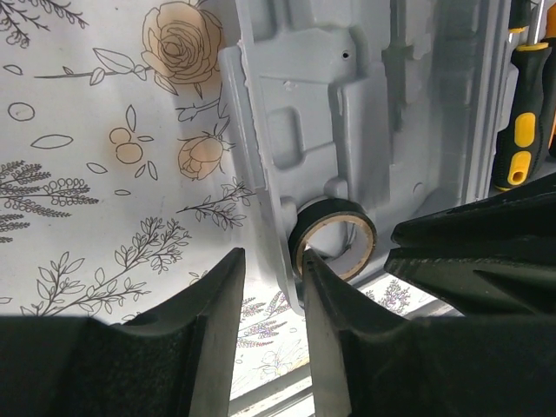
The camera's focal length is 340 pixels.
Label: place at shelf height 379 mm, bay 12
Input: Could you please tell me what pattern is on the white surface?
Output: It has a pattern of line-drawn flowers, leaves and sprigs, with some orange-tinted blooms.
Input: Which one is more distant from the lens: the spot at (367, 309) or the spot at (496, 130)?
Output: The spot at (496, 130) is further away.
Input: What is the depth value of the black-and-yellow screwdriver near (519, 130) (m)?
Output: Estimated at 0.191 metres.
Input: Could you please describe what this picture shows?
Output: A gripper with dark fingers is reaching toward a roll of black tape at the edge of a grey plastic tray, which sits on a surface with a botanical print, with black-and-yellow handles nearby.
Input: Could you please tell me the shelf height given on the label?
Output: 379 mm
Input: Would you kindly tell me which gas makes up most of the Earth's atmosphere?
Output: Nitrogen
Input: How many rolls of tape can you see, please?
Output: There is one roll of tape.
